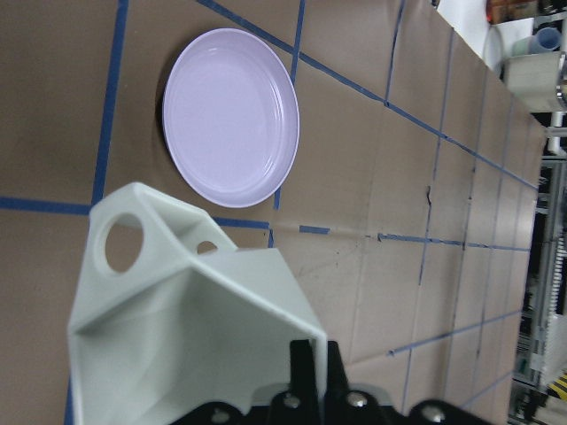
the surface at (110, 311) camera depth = 15cm.
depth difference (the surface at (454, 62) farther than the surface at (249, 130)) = 37cm.
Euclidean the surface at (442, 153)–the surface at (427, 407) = 85cm.
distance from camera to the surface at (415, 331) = 88cm.
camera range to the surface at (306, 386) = 12cm.
